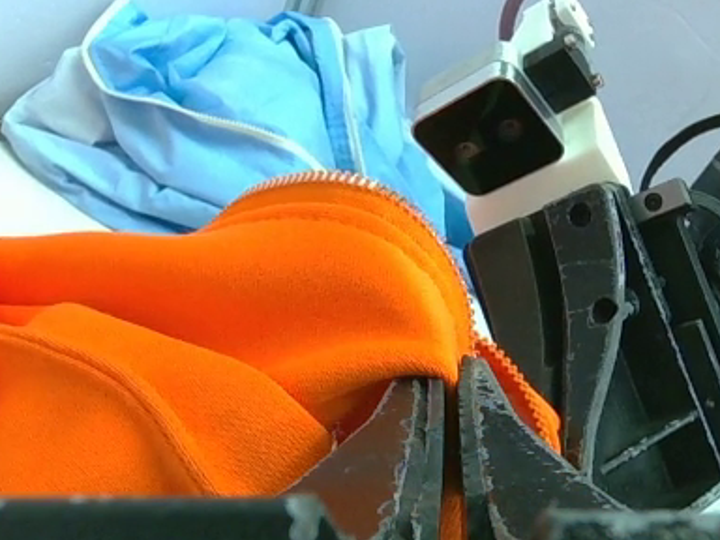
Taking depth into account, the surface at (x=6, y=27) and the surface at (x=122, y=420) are 63.9 centimetres apart.
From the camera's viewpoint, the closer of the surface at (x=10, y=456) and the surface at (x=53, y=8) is the surface at (x=10, y=456).
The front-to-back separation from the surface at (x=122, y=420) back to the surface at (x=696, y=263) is 9.7 centimetres.
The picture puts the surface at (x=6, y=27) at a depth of 66.8 centimetres.
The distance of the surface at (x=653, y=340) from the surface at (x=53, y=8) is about 64.7 centimetres.
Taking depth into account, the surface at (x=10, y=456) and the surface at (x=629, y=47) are 72.1 centimetres apart.
